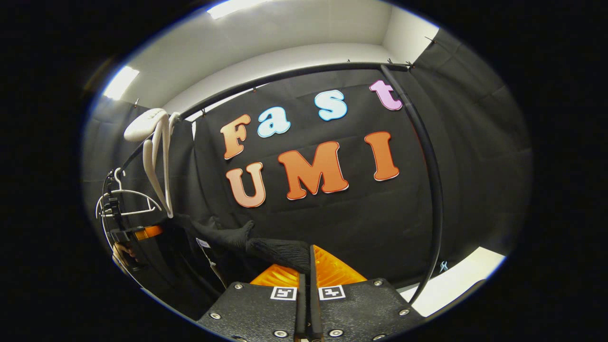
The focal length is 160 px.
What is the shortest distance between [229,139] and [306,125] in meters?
0.628

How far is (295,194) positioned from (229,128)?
2.751ft

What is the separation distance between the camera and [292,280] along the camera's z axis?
8.3cm

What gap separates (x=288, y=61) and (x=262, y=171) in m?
1.962

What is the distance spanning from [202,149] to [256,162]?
2.145 feet

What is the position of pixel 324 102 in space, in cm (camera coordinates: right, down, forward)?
(13.5, -55.9, 94.0)

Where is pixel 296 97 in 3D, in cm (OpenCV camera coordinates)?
(-6.3, -65.1, 100.8)

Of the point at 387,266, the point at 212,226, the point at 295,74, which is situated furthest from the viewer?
the point at 212,226

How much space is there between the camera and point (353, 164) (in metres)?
0.856

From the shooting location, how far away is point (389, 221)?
79.1 cm

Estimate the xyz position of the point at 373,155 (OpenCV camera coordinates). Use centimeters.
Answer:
(40.6, -12.7, 83.4)

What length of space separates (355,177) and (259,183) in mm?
602

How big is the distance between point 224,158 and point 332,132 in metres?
0.830

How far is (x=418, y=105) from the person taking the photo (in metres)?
0.820

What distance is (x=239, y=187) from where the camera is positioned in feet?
3.314

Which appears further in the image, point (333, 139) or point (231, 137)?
point (231, 137)

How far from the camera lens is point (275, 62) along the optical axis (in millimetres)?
1637

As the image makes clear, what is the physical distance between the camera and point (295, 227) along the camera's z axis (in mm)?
907

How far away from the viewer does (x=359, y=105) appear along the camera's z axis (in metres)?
0.889

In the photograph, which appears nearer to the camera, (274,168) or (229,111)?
(274,168)

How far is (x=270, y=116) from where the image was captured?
3.371 feet

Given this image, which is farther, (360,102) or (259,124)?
(259,124)

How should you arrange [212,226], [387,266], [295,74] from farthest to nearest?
[212,226]
[387,266]
[295,74]
